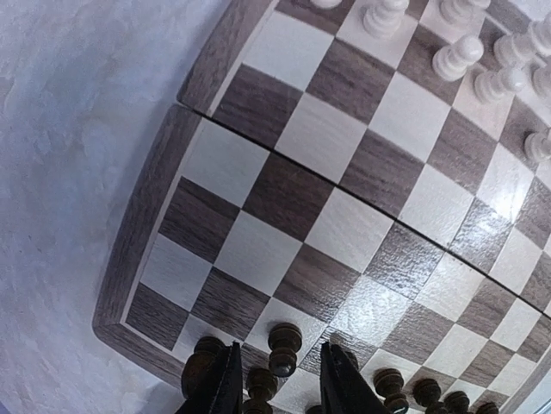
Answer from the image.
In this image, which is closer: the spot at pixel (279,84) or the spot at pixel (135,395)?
The spot at pixel (279,84), I think.

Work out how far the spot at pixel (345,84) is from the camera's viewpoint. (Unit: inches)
It's about 5 in away.

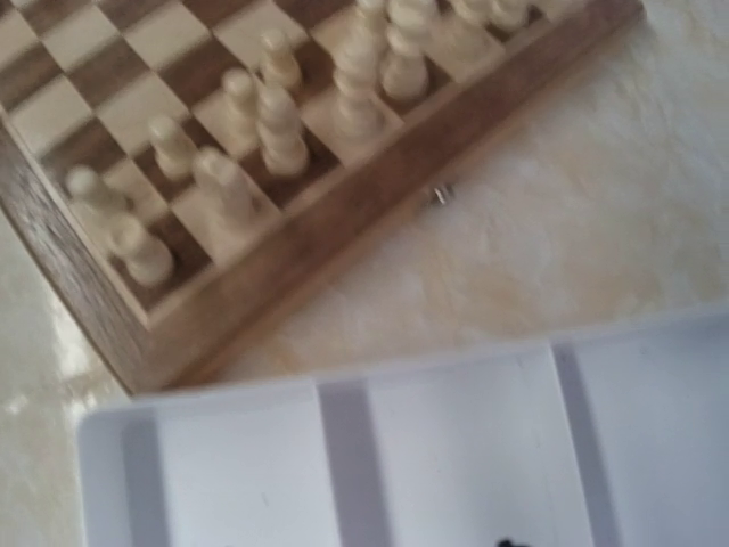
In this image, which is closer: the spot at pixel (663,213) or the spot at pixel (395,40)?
The spot at pixel (395,40), I think.

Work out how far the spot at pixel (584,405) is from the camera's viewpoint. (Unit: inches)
It's about 8 in away.

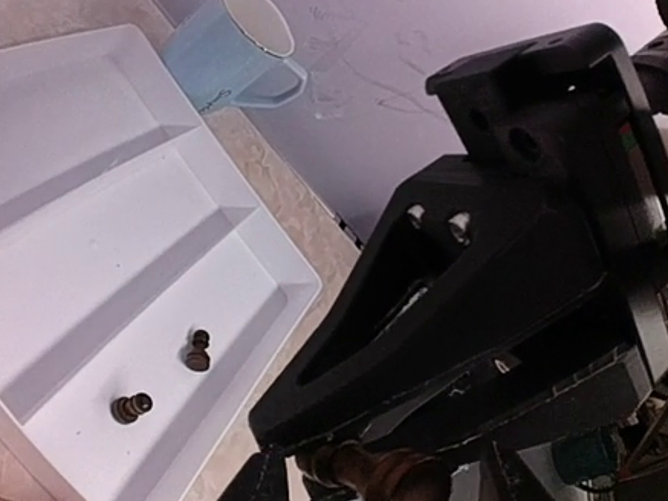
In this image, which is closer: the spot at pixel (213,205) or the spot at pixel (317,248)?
The spot at pixel (213,205), I think.

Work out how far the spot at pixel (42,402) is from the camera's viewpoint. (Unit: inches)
It's about 10 in away.

